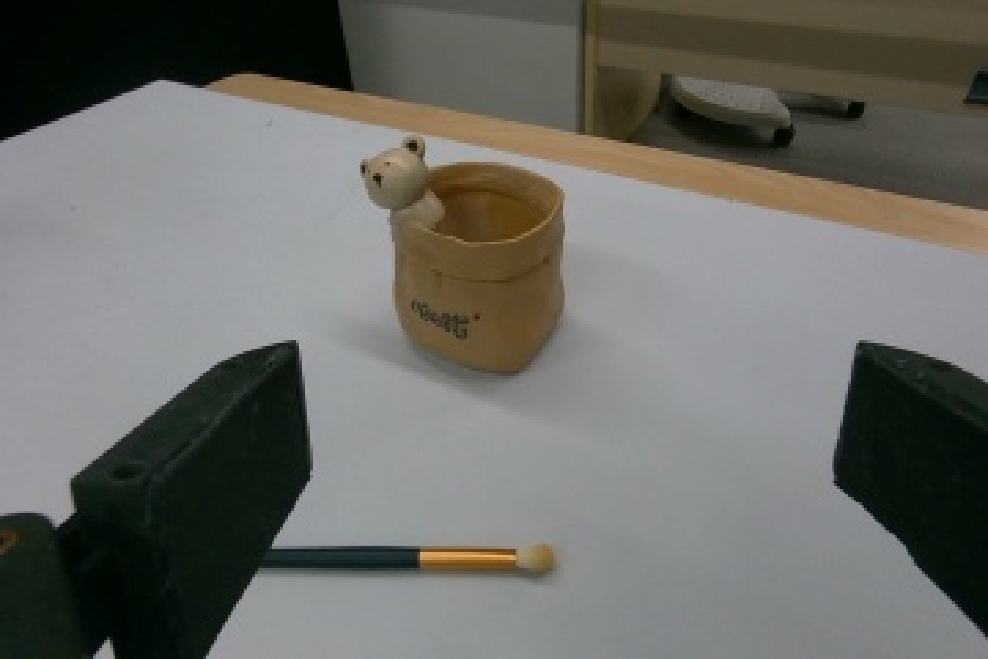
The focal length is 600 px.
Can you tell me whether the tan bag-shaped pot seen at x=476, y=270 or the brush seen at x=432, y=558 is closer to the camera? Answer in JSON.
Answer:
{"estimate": "brush"}
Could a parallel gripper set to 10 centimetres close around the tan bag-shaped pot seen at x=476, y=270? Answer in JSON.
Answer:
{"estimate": true}
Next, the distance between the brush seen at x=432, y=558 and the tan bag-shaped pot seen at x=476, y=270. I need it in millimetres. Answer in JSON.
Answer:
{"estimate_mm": 112}
